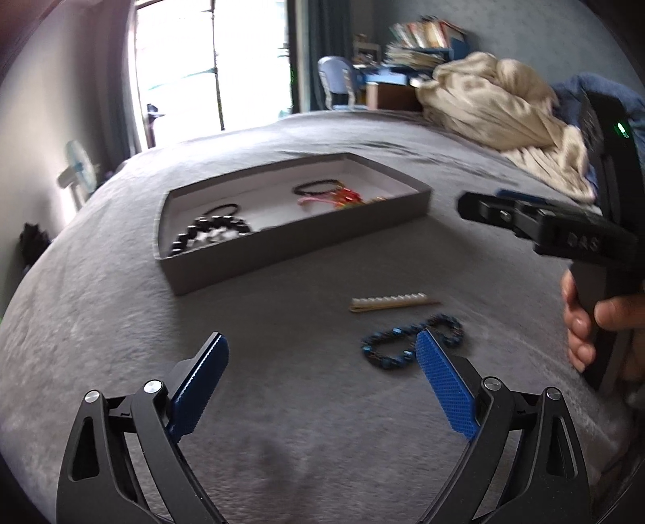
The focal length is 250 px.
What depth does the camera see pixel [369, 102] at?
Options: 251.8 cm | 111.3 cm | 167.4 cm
111.3 cm
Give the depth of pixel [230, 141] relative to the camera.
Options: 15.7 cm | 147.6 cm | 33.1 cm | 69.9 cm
69.9 cm
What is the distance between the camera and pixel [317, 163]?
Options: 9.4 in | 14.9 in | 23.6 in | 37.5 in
14.9 in
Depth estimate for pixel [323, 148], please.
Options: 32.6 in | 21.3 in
21.3 in
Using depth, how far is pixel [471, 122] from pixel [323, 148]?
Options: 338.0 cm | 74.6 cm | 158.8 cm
74.6 cm
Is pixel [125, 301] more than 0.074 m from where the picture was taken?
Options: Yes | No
Yes
